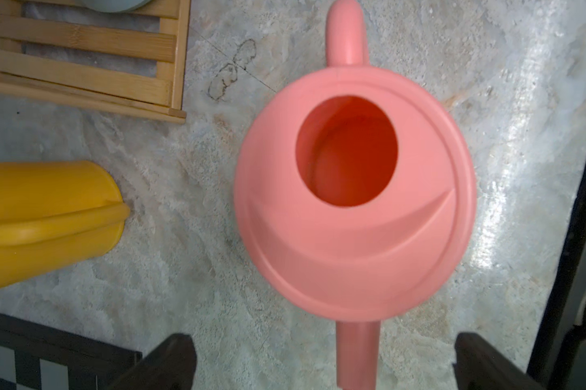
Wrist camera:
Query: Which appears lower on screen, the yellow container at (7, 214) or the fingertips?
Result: the fingertips
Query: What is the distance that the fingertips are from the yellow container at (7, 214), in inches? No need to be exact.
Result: 9 in
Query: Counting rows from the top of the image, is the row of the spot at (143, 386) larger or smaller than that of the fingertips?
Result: larger
